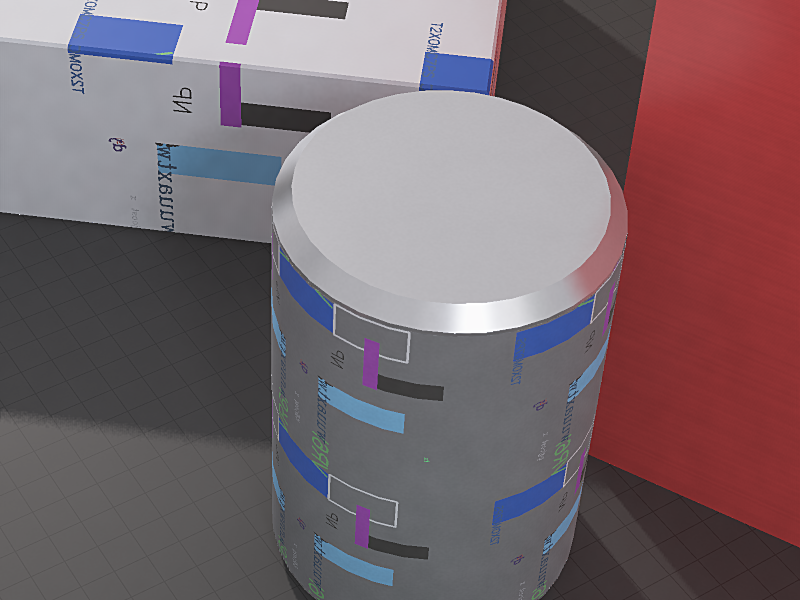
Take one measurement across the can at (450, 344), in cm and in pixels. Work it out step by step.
Actual size ≈ 7.2 cm
Edges: (272, 344), (607, 344)
Size in the image = 607 − 272 = 335 px
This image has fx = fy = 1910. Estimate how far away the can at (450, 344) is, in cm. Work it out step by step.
Distance = focal length × actual size ÷ size in the image = 1910 × 7.2 ÷ 335 = 41.1 cm
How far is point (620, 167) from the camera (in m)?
0.57
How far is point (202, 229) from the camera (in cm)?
53.9
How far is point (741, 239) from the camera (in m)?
0.42
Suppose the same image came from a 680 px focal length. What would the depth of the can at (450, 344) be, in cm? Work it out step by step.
Distance = focal length × actual size ÷ size in the image = 680 × 7.2 ÷ 335 = 14.6 cm
